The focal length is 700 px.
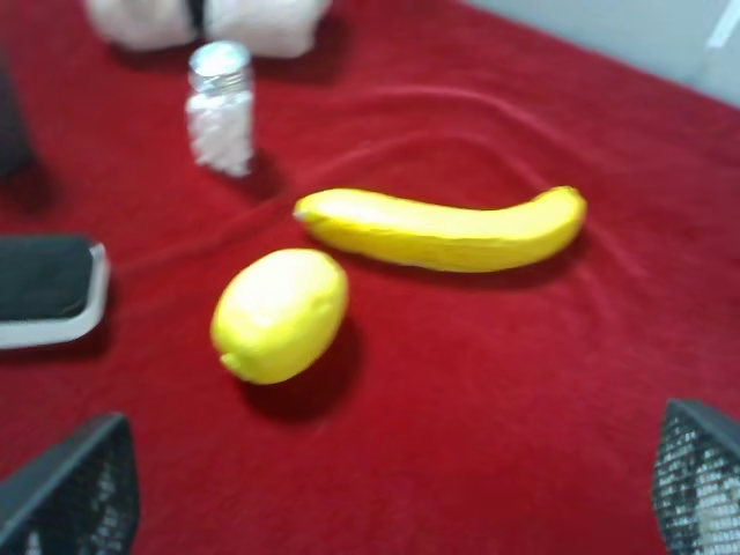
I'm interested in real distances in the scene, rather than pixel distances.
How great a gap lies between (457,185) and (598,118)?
14.2 cm

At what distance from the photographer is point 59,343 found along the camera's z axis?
0.41 m

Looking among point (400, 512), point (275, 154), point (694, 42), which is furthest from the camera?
point (694, 42)

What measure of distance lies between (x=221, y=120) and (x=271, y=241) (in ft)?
0.28

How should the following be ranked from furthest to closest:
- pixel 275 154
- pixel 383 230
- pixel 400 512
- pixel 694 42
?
pixel 694 42 > pixel 275 154 > pixel 383 230 > pixel 400 512

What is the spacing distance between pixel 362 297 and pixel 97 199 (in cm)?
19.0

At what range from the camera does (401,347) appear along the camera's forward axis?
42.4cm

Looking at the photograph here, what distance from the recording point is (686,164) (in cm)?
53.7

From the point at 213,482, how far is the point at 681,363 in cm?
28.5

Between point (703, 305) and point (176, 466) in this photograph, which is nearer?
point (176, 466)

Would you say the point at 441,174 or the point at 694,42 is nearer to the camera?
the point at 441,174

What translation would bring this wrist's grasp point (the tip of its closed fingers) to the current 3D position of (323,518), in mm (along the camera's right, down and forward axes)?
(-28, 93, 244)

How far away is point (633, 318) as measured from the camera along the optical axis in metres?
0.45

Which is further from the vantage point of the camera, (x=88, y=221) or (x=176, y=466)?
(x=88, y=221)

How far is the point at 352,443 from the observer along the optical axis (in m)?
0.39

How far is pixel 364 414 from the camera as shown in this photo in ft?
1.30

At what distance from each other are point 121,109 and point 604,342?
0.38 meters

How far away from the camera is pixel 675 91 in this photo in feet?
1.92

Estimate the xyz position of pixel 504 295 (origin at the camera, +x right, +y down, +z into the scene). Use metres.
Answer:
(0.085, 0.011, 0.453)

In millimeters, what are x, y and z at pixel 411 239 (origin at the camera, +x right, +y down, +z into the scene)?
(24, -24, 434)

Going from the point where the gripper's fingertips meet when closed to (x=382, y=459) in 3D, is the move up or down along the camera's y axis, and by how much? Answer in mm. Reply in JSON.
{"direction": "down", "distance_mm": 68}

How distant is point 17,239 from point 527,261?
0.31m

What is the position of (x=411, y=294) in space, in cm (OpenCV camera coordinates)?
(2.4, 1.0, 44.7)

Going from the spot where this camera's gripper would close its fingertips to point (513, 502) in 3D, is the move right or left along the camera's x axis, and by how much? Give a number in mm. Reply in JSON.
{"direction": "right", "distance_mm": 72}

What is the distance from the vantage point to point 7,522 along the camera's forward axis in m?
0.09

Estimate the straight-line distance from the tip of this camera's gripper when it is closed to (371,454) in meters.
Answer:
0.27

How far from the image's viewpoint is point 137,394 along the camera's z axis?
39.5 cm
